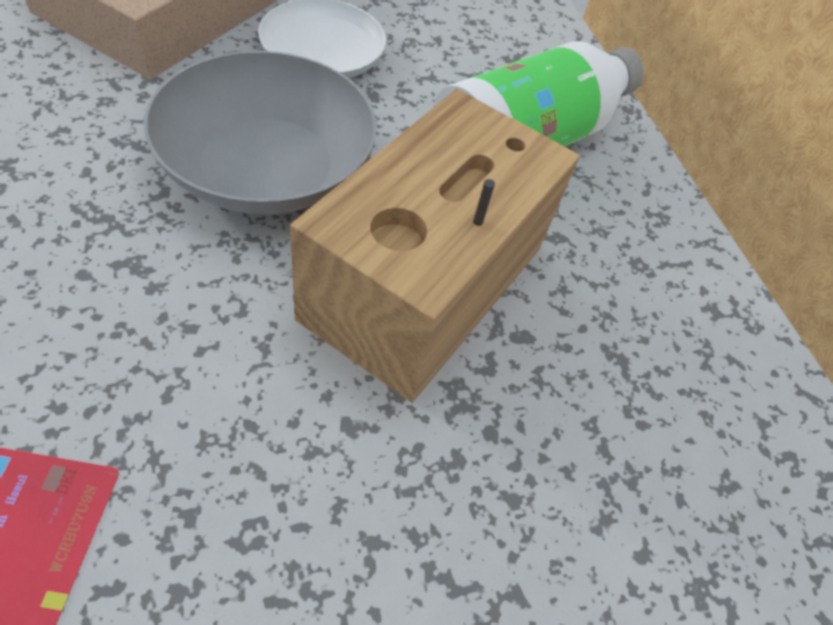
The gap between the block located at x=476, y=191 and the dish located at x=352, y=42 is 10.4 cm.
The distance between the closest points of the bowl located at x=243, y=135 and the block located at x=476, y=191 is 2.4 cm.
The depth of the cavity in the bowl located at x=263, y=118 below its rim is 3.1 cm.
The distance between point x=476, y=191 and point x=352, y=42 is 22.8 cm.
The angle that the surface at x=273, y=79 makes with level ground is 54°.
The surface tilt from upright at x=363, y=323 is 0°.
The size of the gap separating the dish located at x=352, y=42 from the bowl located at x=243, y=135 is 2.0 cm.
